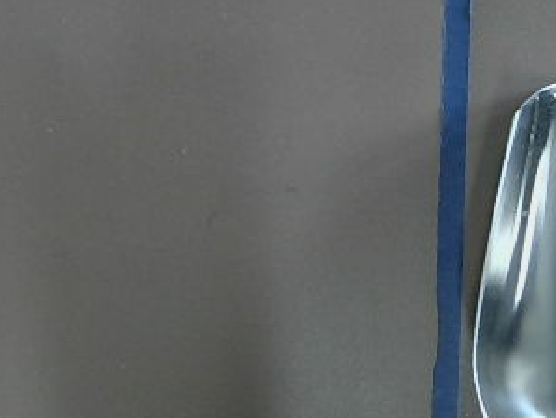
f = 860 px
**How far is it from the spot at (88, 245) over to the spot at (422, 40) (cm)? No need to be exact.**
around 15 cm

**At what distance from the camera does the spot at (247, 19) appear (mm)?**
around 331 mm

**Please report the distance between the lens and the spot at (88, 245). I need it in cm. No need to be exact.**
around 35 cm

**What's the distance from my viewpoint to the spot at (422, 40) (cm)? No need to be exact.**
around 33 cm

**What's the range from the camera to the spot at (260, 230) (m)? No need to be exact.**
around 0.34 m

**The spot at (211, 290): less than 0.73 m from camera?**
yes

